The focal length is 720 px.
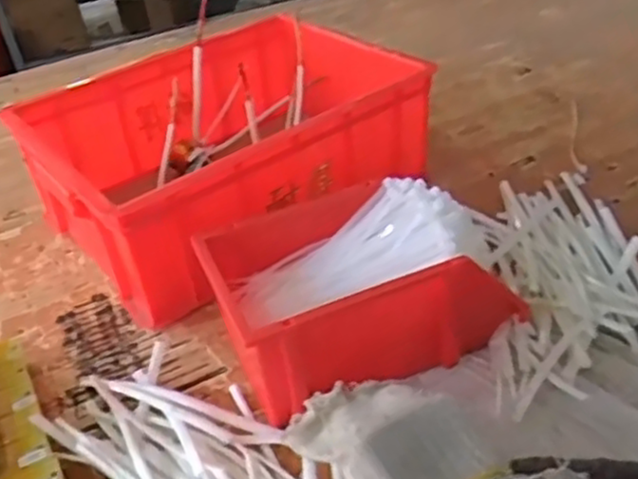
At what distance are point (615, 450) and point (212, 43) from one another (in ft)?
2.296

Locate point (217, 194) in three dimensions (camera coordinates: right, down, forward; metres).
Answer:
(-0.096, -0.043, 0.682)

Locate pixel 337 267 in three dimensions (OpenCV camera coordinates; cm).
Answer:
(1.6, 2.5, 63.7)

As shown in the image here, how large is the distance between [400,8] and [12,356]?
118.0 centimetres

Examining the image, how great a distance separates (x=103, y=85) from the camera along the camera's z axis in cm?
88.4

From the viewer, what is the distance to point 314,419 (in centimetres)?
49.1

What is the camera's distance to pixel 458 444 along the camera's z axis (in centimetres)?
42.0

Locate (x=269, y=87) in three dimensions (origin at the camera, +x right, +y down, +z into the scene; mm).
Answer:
(-73, -223, 1055)

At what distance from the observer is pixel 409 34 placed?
4.900 feet

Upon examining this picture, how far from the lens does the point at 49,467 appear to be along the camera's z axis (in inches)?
21.23

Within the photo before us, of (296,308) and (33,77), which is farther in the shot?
(33,77)

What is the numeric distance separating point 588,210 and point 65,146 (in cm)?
63.1

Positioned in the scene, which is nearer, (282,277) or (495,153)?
(282,277)

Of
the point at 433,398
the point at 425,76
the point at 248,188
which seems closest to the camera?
the point at 433,398

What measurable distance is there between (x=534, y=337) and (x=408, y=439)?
0.241 m

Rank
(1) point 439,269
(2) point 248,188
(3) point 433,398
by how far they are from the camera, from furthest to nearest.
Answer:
(2) point 248,188
(1) point 439,269
(3) point 433,398

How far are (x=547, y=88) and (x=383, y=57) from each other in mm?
384

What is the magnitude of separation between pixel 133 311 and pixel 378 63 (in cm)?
43.3

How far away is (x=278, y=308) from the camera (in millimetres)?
626

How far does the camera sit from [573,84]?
1.125 meters

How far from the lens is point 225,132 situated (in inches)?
39.82

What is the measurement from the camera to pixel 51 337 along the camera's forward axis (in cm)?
71.4

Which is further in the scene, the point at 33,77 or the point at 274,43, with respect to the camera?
the point at 33,77
